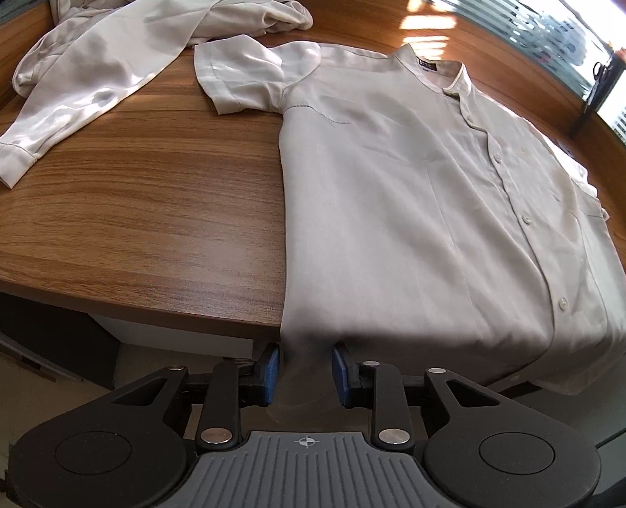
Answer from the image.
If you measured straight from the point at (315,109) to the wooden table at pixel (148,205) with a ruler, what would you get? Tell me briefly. They're about 15.8 centimeters apart.
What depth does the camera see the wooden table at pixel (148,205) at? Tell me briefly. The wooden table at pixel (148,205) sits about 16.1 centimeters away.
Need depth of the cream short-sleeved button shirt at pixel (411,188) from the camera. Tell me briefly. About 22.0 centimeters.
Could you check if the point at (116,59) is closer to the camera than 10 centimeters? Nope.
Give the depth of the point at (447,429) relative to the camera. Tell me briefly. Somewhere near 5.8 centimeters.
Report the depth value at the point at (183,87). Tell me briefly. Depth: 24.9 centimeters.
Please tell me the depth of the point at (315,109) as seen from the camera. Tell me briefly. 24.0 centimeters from the camera.
